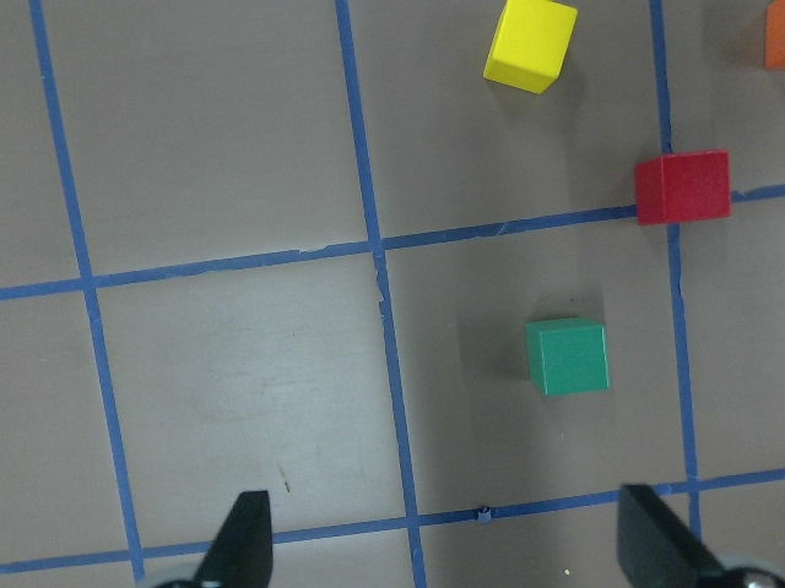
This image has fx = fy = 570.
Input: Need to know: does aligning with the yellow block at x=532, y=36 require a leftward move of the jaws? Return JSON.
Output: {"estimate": false}
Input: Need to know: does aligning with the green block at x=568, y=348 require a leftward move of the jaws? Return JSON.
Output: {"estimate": false}
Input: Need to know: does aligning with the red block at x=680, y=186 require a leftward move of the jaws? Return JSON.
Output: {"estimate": false}
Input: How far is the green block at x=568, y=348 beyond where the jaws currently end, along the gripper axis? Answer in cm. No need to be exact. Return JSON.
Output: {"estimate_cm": 26}
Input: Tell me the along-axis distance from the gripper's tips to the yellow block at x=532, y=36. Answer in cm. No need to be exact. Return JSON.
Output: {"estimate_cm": 25}
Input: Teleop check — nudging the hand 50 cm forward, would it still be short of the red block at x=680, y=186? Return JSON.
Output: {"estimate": false}
